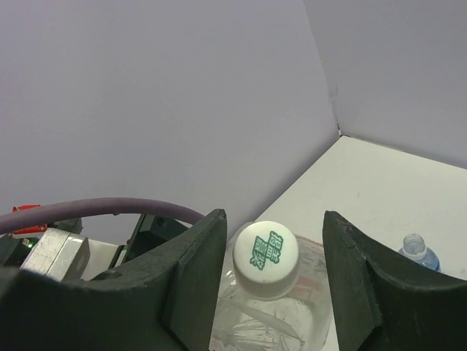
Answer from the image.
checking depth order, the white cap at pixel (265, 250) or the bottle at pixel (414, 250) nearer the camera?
The white cap
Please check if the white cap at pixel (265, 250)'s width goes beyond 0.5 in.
Yep
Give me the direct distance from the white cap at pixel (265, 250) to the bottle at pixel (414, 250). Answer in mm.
355 mm
